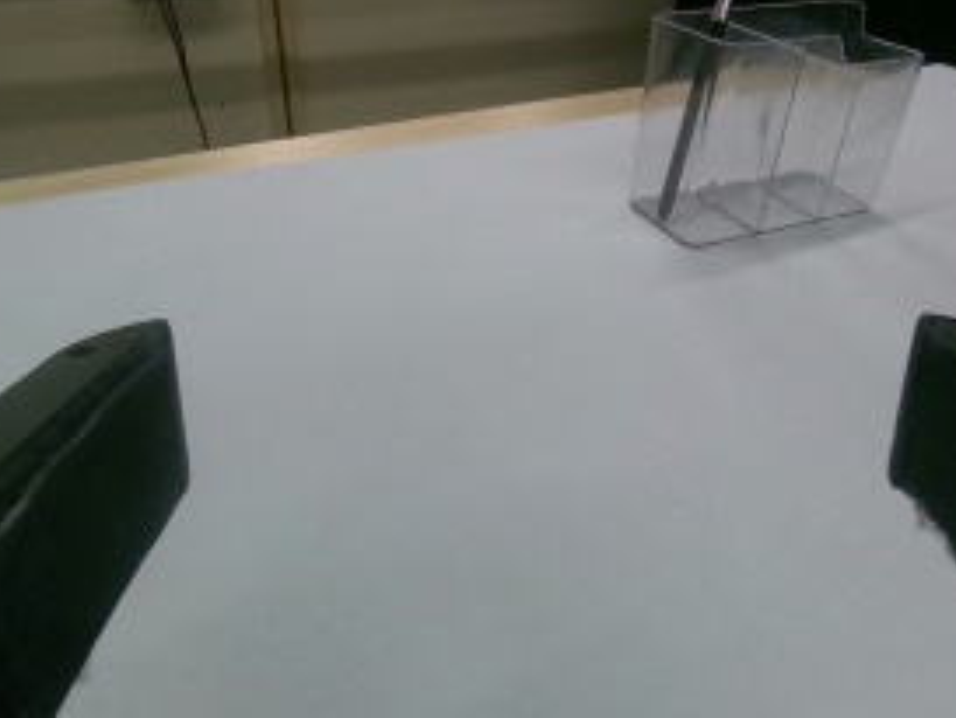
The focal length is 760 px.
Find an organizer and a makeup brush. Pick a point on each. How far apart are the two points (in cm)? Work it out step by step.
Organizer: pixel (775, 89), depth ≈ 34.2 cm
Makeup brush: pixel (705, 71), depth ≈ 34.0 cm
Difference across the image ≈ 3.3 cm
Depth difference = 34.2 − 34.0 = 0.2 cm
Distance = √(difference across the image² + depth difference²) = √(3.3² + 0.2²) = 3.3 cm
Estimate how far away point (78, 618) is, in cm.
7.0
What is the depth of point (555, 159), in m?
0.47
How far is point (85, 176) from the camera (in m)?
0.49
